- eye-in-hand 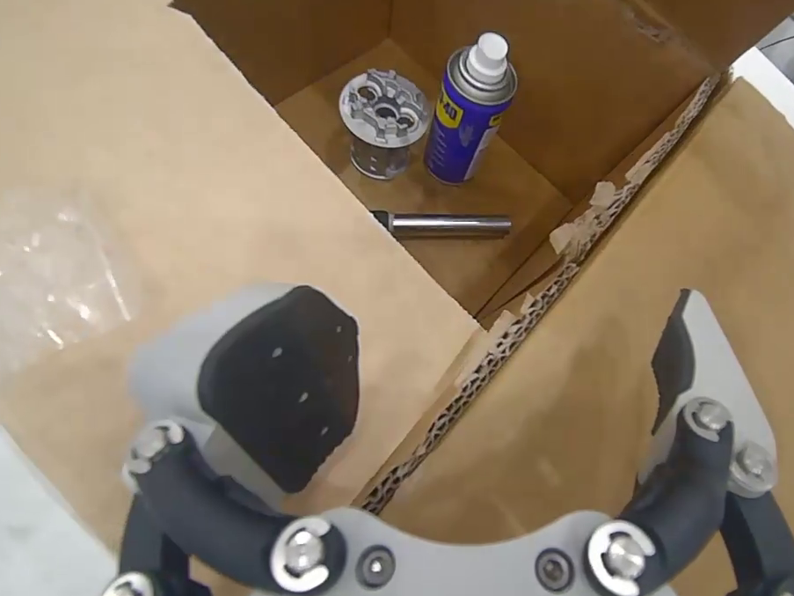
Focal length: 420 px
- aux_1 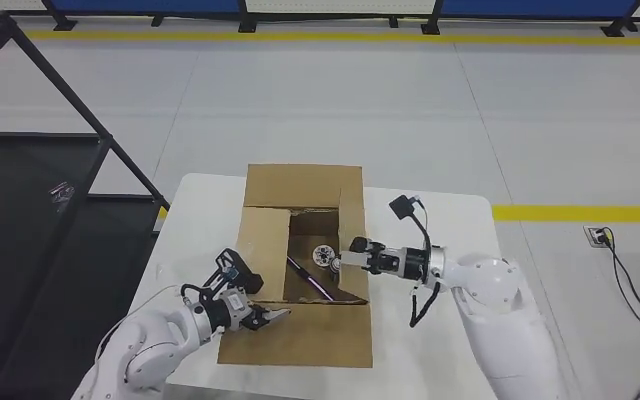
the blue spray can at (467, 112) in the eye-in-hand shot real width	4.1 cm
